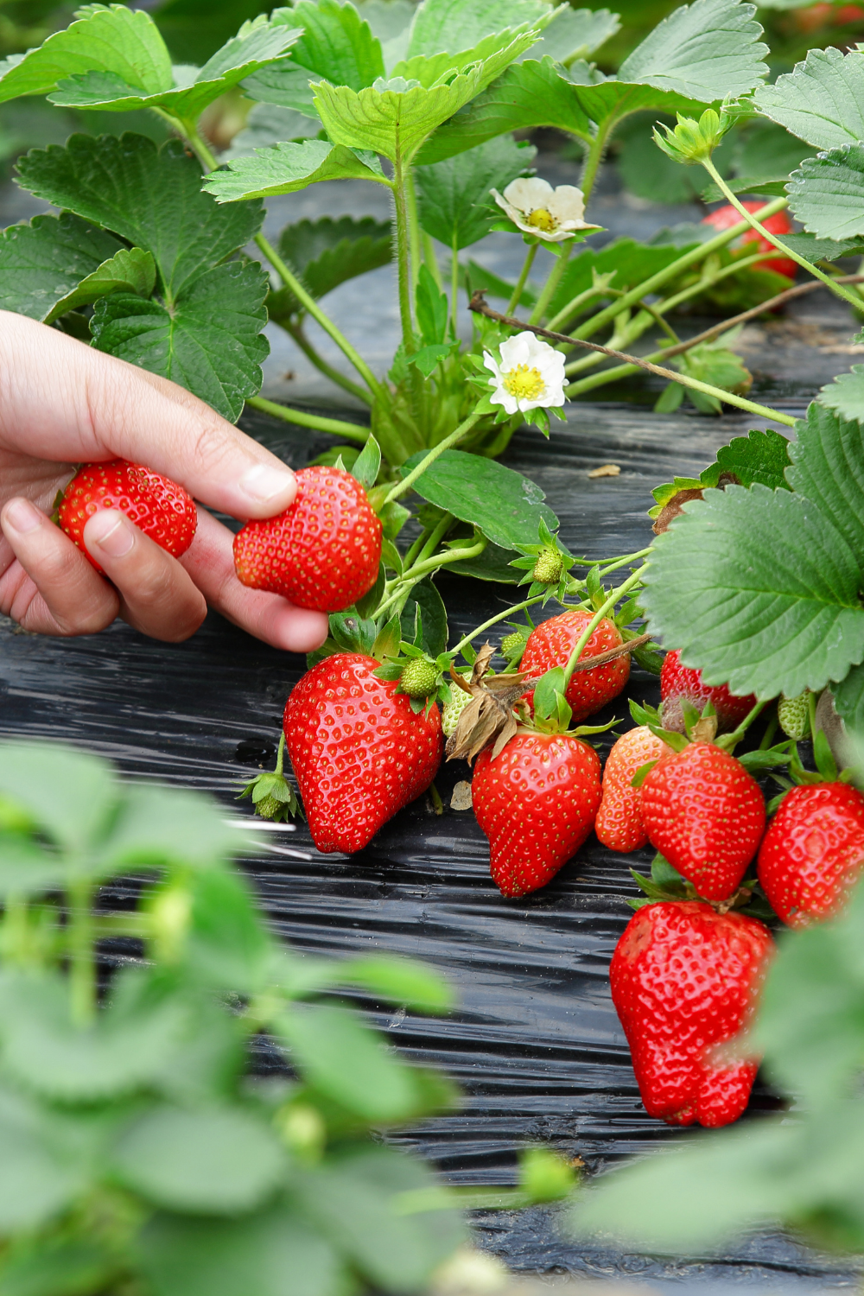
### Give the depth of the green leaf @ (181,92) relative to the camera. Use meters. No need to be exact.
~0.35 meters

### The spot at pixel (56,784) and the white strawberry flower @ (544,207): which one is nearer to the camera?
the spot at pixel (56,784)

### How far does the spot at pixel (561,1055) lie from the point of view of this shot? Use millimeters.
~291 millimeters

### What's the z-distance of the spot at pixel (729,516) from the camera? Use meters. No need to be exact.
~0.28 meters

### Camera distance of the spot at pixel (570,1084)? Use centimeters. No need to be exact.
~29 centimeters

